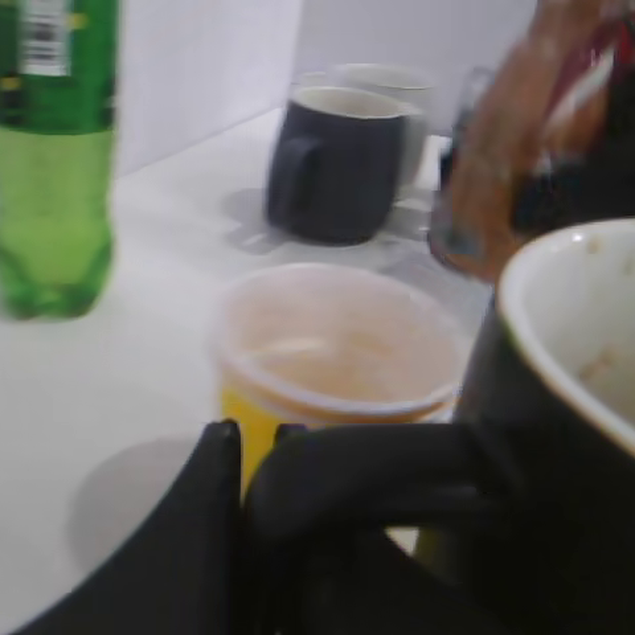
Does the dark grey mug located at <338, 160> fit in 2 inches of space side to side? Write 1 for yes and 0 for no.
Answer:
0
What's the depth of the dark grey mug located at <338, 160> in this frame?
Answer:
Estimated at 398 millimetres.
